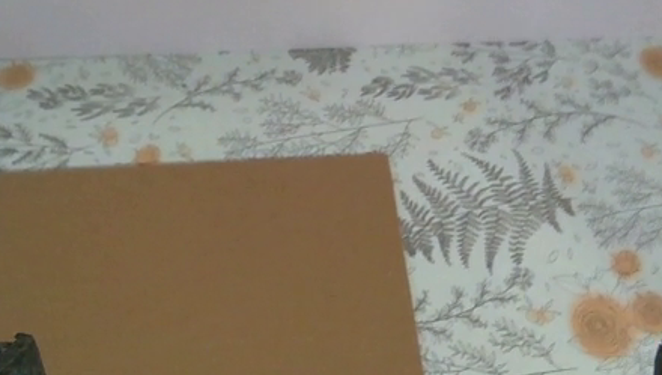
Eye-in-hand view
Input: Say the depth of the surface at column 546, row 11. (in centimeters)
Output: ~55.8 centimeters
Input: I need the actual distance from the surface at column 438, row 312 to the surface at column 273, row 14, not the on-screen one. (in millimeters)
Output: ~270 millimeters
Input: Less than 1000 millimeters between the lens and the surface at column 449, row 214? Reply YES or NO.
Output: YES
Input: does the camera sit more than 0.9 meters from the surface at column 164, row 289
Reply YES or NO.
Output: NO
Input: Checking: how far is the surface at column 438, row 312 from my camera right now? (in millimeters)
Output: ~464 millimeters
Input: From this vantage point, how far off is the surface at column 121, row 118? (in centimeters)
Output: ~52.6 centimeters
